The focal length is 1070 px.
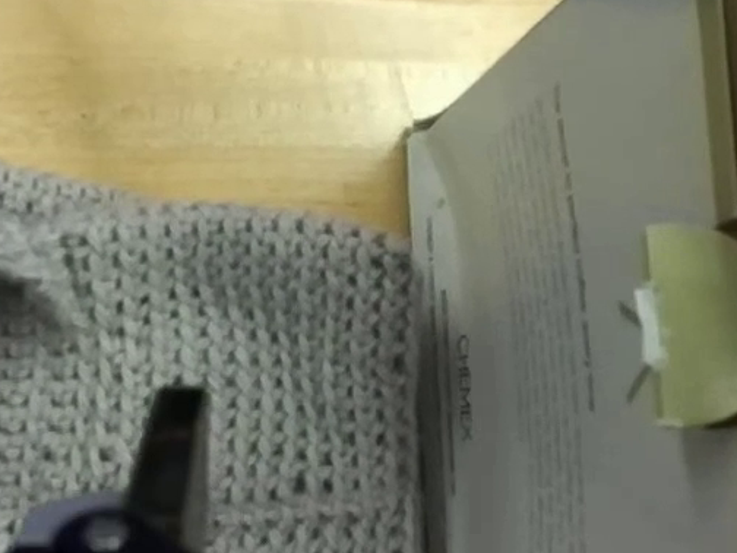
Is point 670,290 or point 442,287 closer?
point 670,290

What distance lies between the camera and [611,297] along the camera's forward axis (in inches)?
7.83

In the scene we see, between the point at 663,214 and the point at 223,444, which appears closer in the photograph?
the point at 663,214

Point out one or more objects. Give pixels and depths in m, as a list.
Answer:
- grey knitted cloth (72,370): 0.261 m

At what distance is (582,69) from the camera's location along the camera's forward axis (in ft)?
0.689

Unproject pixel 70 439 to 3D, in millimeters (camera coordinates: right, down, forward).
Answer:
(-74, 41, 261)

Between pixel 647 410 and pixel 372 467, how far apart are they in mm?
100

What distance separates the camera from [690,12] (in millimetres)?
178

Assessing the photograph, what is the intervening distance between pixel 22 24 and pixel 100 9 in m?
0.022

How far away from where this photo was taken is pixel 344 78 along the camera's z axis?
322 millimetres

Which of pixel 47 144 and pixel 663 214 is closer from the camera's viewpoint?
pixel 663 214

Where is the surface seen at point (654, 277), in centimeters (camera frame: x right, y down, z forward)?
(4.4, 0.0, 17.0)

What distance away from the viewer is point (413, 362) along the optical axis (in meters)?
0.275

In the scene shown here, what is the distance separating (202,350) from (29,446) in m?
0.049

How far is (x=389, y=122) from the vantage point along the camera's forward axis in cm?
32.4

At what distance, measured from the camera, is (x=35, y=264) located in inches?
9.72

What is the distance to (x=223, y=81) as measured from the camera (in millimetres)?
310

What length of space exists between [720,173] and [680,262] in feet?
0.049
